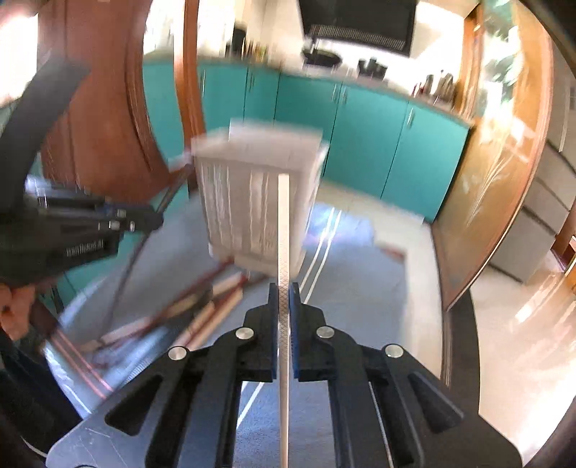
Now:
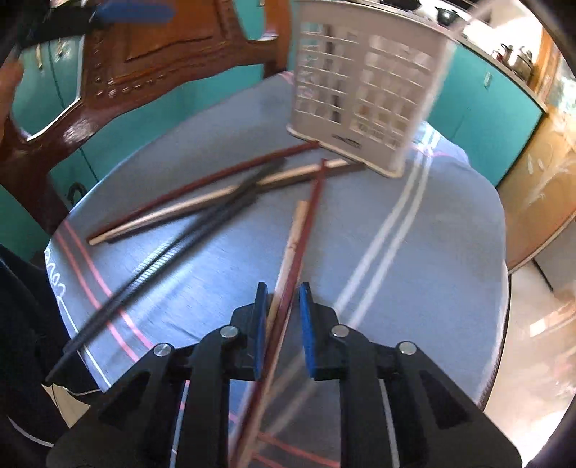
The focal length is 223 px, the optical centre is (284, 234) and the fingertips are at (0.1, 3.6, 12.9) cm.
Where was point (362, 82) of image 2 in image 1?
[251, 208]
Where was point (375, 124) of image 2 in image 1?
[268, 239]
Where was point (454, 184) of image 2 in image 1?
[348, 264]
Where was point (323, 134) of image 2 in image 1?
[233, 252]
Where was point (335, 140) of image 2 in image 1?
[242, 255]
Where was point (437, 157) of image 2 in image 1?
[336, 240]
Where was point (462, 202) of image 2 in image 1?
[355, 280]
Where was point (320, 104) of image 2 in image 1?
[226, 231]
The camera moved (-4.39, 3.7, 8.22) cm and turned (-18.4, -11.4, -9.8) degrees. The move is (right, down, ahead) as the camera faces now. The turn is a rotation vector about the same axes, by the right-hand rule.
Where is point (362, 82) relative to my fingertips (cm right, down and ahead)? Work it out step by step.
In image 1: (251, 208)
Lens distortion: too large to triangulate
Depth by eye: about 15.4 cm
Right of the camera: about 6.9 cm
Down from the camera: about -13.4 cm
From the fingertips = (right, down, depth) - fingertips = (6.9, -13.4, 15.4) - (0.1, 3.6, 12.9) = (6.8, -17.0, 2.5) cm
If I closed now, would that point be between the fingertips? no
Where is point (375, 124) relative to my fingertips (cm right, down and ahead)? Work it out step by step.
In image 1: (268, 239)
Lens distortion: too large to triangulate
Depth by eye: about 18.0 cm
Right of the camera: about 8.6 cm
Down from the camera: about -10.4 cm
From the fingertips = (right, down, depth) - fingertips = (8.6, -10.4, 18.0) - (0.1, 3.6, 12.9) = (8.5, -14.0, 5.1) cm
If I closed now, would that point be between the fingertips? no
